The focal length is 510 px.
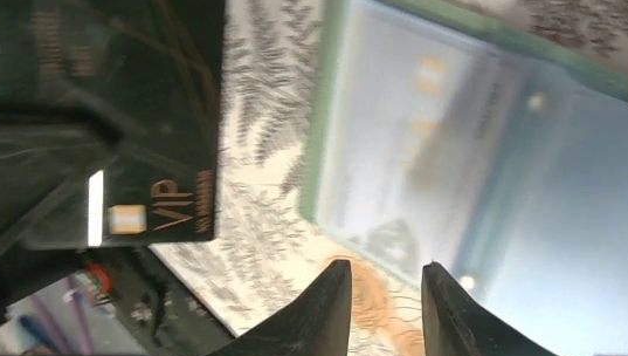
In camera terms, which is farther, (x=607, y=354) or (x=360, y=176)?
(x=360, y=176)

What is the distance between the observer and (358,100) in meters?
0.186

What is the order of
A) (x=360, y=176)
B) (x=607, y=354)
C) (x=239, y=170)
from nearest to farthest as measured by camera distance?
(x=607, y=354), (x=360, y=176), (x=239, y=170)

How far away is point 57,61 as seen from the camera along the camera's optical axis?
129 mm

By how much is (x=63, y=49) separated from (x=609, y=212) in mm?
149

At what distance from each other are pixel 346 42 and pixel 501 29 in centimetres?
5.7

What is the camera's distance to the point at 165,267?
0.353 meters

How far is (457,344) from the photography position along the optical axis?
80 millimetres

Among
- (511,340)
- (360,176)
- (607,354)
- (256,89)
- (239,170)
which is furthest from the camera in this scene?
(239,170)

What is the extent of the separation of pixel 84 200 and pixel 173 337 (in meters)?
0.263

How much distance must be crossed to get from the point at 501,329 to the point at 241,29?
165 mm

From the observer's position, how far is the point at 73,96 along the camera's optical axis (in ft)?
0.442

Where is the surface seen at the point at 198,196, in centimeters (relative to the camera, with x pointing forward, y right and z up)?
(15.8, -3.4, -0.6)

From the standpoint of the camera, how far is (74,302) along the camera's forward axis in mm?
492

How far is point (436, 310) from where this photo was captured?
102 millimetres

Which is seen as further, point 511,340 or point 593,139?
point 593,139

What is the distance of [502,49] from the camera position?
5.62 inches

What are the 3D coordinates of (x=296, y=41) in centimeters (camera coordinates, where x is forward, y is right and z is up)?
(19.6, -0.6, 5.1)

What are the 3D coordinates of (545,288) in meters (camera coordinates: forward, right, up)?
(0.161, 0.078, -0.037)

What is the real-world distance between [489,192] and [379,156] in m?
0.045

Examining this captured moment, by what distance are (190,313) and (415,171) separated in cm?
23.2

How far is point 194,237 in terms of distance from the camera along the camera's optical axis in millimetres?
168

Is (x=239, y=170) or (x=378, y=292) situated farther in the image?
(x=239, y=170)
